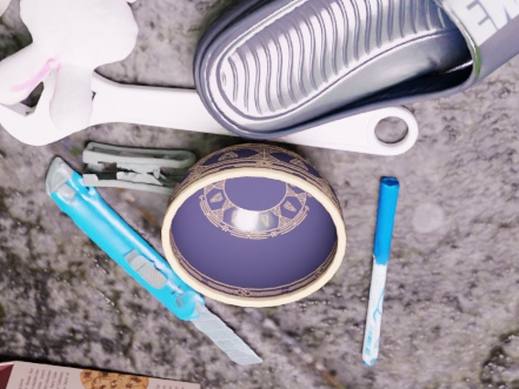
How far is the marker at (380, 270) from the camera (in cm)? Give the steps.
Opposite edges: (391, 176), (369, 366)
True size parallel to the image plane ≈ 12.8 cm
Apparent size = sqrt((391 - 369)^2 + (366 - 176)^2) = 191 px
Focal length ≈ 1080 px
Depth = focal length * true size / apparent size = 1080 * 12.8 / 191 = 72.4 cm
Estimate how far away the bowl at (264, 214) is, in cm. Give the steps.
Opposite edges: (160, 233), (345, 233)
True size parallel to the image plane ≈ 11.7 cm
Apparent size = 345 - 160 = 185 px
Depth = focal length * true size / apparent size = 1080 * 11.7 / 185 = 68.3 cm
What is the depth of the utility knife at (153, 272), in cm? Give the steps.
Opposite edges: (48, 168), (245, 365)
True size parallel to the image plane ≈ 19.3 cm
Apparent size = sqrt((245 - 48)^2 + (365 - 168)^2) = 279 px
Depth = focal length * true size / apparent size = 1080 * 19.3 / 279 = 74.7 cm
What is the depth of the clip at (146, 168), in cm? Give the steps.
Opposite edges: (81, 153), (193, 164)
True size parallel to the image plane ≈ 7.4 cm
Apparent size = sqrt((193 - 81)^2 + (164 - 153)^2) = 113 px
Depth = focal length * true size / apparent size = 1080 * 7.4 / 113 = 70.7 cm
